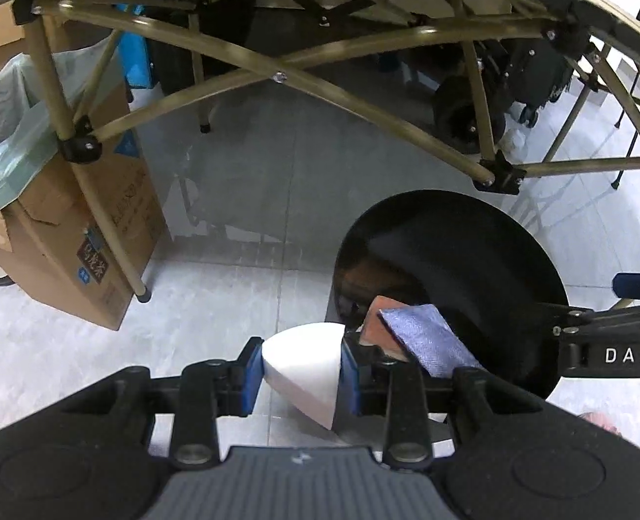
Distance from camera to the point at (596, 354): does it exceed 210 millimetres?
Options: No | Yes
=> No
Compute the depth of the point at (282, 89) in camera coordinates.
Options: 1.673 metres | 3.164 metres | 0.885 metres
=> 0.885 metres
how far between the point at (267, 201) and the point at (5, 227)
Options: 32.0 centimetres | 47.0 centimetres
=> 47.0 centimetres
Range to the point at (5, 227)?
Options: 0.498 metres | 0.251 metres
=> 0.251 metres
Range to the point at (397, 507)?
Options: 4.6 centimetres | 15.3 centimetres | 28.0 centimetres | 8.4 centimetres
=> 4.6 centimetres
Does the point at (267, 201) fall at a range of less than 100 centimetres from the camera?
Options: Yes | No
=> Yes
